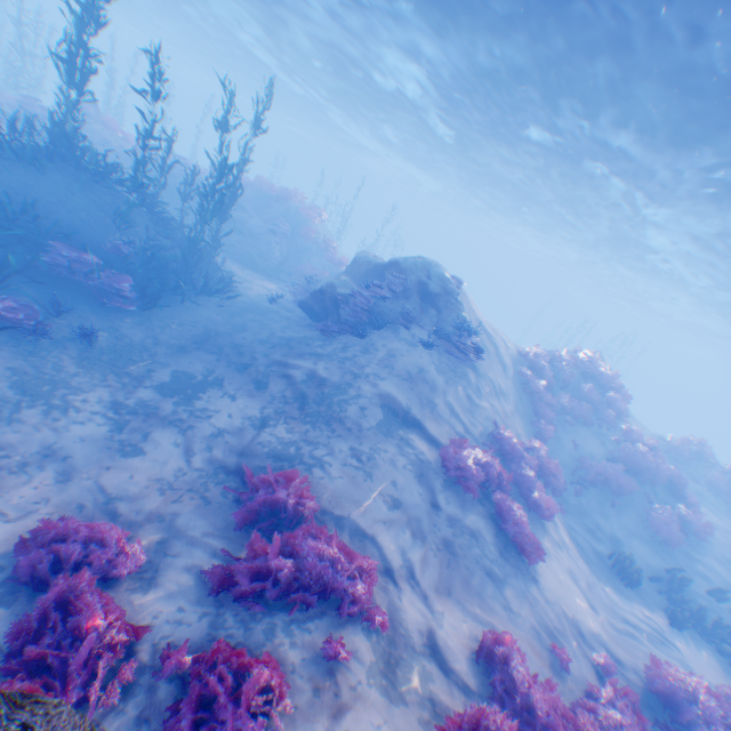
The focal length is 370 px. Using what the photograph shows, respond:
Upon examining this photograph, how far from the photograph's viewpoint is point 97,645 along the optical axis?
4.09 m

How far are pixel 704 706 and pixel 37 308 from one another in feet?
53.0

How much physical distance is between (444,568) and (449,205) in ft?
179

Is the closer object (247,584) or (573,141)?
(247,584)

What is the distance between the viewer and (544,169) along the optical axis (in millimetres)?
22844

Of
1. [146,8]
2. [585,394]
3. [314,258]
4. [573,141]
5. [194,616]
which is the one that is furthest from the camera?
[146,8]

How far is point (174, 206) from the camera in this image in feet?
67.6

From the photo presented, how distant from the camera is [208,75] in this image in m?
54.2

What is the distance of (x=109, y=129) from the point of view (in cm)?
2005

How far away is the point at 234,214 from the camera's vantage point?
68.2 feet

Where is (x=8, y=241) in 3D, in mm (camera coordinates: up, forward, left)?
(3269, 9641, 9415)

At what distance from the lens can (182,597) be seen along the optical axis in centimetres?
510

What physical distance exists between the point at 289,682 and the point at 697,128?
19.0 metres

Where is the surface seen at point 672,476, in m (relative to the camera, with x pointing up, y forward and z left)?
(-4.58, 15.02, -12.60)

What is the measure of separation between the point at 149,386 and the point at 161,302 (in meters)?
4.06

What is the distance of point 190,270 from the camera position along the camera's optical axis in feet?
43.6

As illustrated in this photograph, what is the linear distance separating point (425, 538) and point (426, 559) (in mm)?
417

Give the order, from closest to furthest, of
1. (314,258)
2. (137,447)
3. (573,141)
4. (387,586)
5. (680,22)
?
(387,586) < (137,447) < (680,22) < (573,141) < (314,258)

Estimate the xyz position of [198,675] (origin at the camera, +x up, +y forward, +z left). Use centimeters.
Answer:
(-338, 398, 182)

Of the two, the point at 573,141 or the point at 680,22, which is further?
the point at 573,141

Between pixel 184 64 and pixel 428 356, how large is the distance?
228ft

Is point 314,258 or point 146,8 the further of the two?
point 146,8

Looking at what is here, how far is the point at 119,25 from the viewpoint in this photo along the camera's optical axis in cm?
5238
